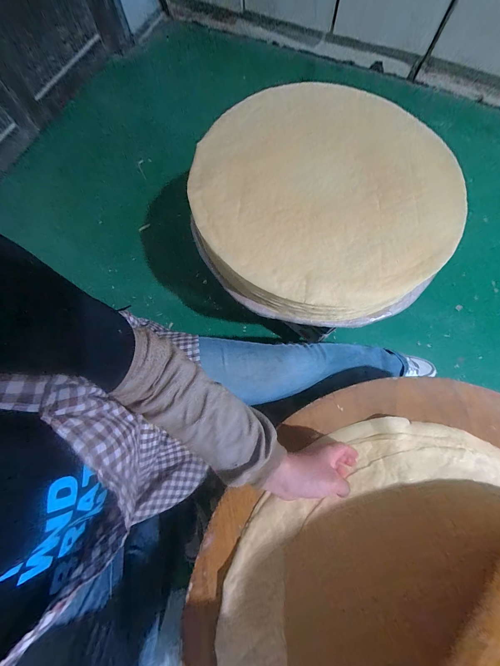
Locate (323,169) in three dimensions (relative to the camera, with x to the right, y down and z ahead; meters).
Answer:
(0.150, -0.334, 0.525)

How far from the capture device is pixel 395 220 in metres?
0.49

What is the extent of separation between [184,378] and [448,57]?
1.51 m

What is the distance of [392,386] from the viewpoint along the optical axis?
1.499 ft

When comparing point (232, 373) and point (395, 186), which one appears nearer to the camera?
point (232, 373)

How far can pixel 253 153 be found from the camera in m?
0.52

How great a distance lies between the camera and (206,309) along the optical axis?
861 millimetres

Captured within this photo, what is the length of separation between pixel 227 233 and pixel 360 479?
472 millimetres

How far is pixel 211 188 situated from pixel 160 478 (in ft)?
1.81

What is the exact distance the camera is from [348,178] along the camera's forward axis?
518 mm

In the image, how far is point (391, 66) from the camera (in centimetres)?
101.7

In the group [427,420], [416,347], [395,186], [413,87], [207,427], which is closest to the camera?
[207,427]

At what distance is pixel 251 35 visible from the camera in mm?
908

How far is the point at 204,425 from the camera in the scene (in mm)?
308

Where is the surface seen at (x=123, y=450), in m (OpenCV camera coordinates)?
(-0.115, 0.107, 0.234)

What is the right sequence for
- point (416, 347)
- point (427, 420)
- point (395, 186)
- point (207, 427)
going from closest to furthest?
1. point (207, 427)
2. point (427, 420)
3. point (395, 186)
4. point (416, 347)

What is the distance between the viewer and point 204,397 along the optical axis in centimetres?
31.4

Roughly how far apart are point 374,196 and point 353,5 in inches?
41.08

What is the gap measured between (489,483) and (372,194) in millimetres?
531

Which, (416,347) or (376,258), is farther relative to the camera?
(416,347)

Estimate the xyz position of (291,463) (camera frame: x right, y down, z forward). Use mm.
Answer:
(51, 161, 318)

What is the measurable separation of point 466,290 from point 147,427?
98.9 centimetres

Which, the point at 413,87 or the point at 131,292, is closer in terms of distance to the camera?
the point at 131,292
